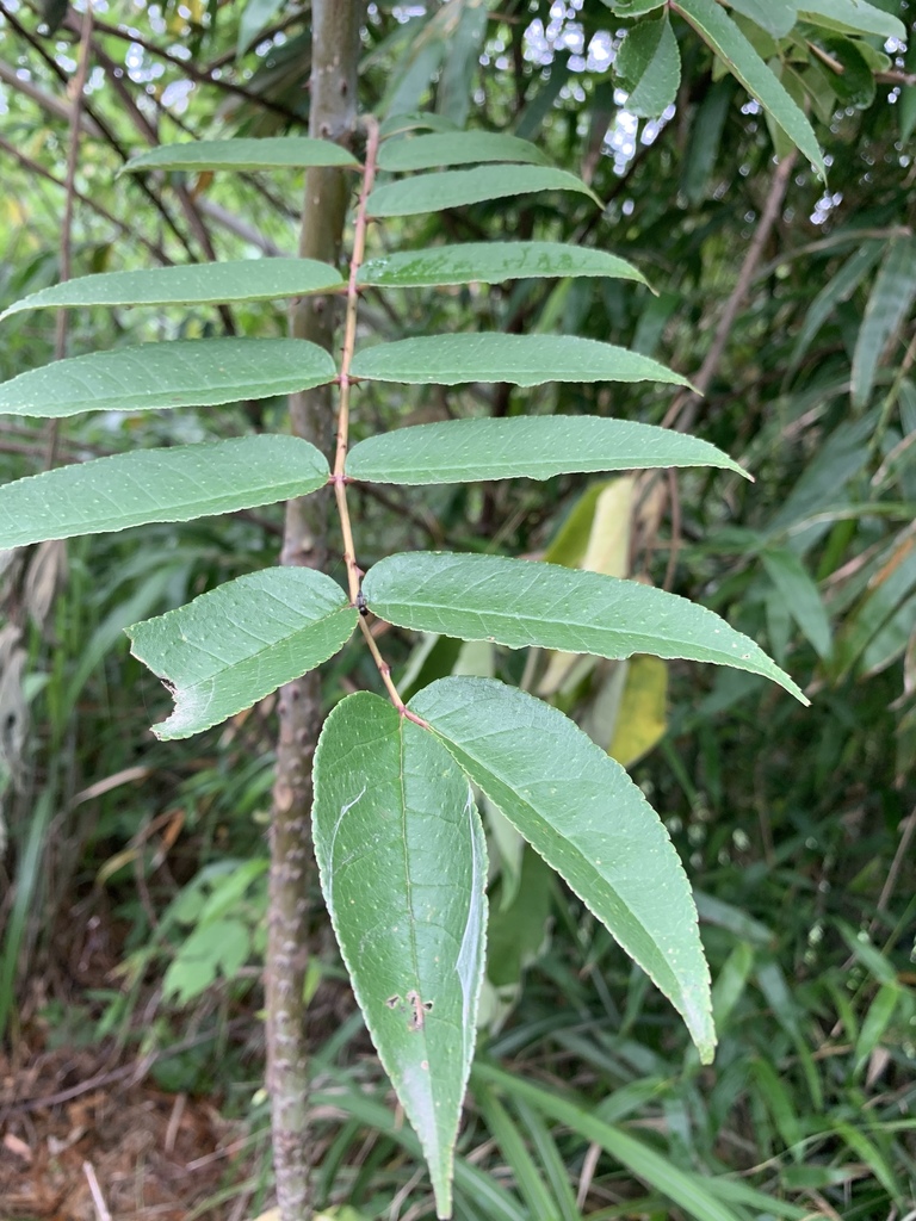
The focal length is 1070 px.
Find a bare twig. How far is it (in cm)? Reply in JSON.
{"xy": [735, 298], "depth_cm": 51.8}
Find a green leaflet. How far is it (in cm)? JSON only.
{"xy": [554, 611], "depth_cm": 23.7}
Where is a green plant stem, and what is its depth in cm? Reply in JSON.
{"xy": [346, 423], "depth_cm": 29.8}
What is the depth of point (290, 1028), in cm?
37.1
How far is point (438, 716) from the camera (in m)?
0.23
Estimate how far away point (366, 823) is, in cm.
21.2
